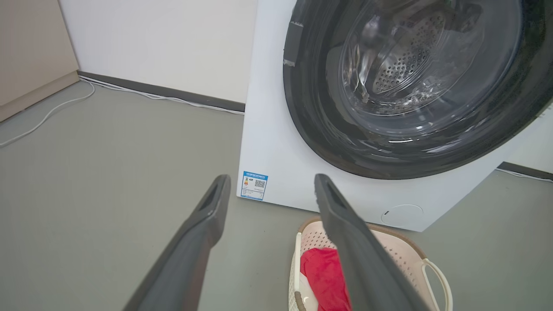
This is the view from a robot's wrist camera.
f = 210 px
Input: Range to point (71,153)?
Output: I'd estimate 67.3 cm.
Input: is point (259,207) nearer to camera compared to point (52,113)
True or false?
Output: True.
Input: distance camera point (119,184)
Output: Looks like 61.9 cm.
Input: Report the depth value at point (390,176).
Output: Maybe 48.9 cm.
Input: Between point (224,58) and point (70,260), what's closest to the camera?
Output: Point (70,260) sits closer.
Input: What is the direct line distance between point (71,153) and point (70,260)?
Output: The distance is about 39.4 cm.
